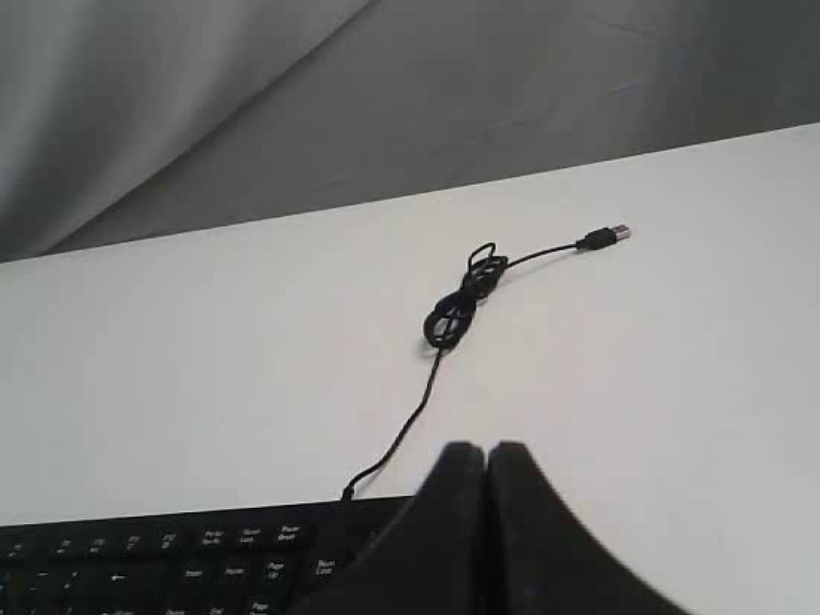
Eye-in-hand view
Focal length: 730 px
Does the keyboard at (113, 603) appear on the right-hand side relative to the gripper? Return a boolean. false
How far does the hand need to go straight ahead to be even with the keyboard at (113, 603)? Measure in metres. 0.157 m
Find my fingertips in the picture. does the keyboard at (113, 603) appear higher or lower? lower
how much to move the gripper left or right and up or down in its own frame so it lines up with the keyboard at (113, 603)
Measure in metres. 0.155 m left and 0.148 m down
